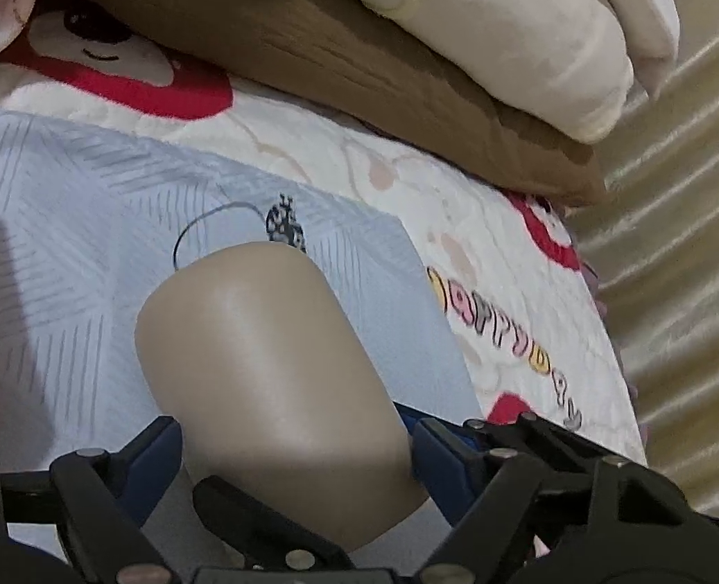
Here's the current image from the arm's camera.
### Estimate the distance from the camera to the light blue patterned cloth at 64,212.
19.8 cm.

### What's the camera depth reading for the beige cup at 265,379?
14.0 cm.

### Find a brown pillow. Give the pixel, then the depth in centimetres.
321,52, 36.0 cm

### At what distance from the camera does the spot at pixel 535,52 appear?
40.6 cm.

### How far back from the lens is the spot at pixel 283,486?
13.0 cm.

